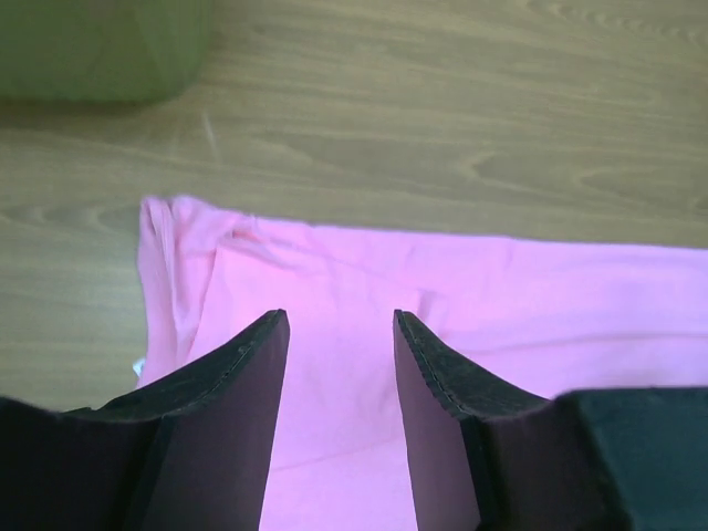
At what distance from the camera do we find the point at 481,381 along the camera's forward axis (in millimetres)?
84

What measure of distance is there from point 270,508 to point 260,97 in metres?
0.312

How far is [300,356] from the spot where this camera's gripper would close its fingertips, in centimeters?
18.9

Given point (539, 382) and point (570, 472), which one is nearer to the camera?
point (570, 472)

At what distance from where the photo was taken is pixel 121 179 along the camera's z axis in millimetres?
316

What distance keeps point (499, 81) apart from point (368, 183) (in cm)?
16.0

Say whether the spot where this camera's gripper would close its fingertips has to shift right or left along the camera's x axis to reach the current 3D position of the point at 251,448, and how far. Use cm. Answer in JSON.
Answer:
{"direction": "left", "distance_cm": 1.9}

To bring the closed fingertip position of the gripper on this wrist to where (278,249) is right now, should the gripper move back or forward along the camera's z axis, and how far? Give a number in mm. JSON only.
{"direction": "forward", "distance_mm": 182}

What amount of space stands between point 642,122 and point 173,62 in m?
0.423

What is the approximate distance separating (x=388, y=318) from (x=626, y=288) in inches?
8.78

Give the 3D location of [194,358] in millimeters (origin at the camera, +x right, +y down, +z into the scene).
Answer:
(-118, 63, 311)

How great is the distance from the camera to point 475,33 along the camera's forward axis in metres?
0.391

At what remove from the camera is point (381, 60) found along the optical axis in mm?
369

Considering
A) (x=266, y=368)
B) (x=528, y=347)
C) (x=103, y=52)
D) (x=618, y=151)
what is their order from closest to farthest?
(x=266, y=368), (x=103, y=52), (x=528, y=347), (x=618, y=151)

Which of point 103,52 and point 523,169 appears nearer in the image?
point 103,52

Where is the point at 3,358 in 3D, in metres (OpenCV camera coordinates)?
(-0.238, 0.059, 0.288)

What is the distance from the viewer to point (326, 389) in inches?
12.96

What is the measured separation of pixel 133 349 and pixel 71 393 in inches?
1.90

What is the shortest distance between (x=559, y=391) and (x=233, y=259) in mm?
288

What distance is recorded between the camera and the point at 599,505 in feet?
0.106

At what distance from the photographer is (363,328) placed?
340 mm

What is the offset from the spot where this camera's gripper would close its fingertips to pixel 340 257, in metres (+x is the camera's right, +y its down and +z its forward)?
(-0.007, -0.028, 0.193)

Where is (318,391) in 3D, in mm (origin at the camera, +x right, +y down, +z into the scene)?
(-30, 90, 328)

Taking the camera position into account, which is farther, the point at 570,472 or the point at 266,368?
the point at 266,368

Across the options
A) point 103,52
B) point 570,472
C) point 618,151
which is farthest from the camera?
point 618,151

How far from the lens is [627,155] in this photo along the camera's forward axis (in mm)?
411

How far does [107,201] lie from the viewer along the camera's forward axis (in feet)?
1.026
